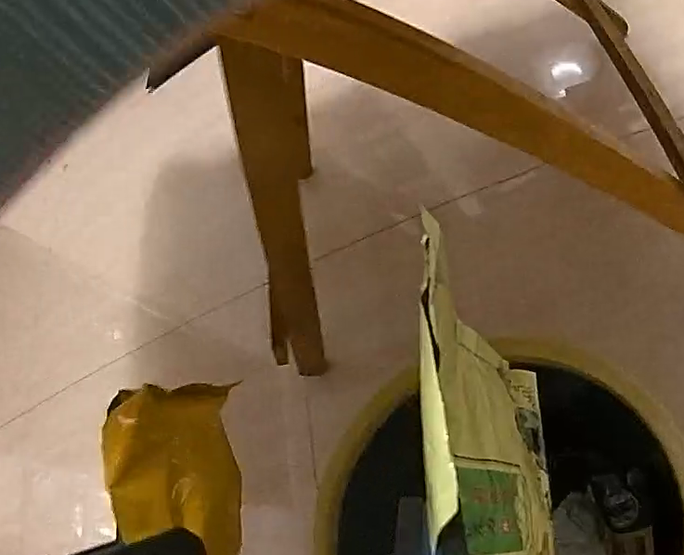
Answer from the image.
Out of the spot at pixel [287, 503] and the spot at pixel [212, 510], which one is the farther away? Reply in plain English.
Probably the spot at pixel [287, 503].

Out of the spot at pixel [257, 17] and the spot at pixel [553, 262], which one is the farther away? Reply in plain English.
Probably the spot at pixel [553, 262].

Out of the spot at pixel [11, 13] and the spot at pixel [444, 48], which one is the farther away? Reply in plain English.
Probably the spot at pixel [444, 48].

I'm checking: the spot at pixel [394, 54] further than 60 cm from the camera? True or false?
False

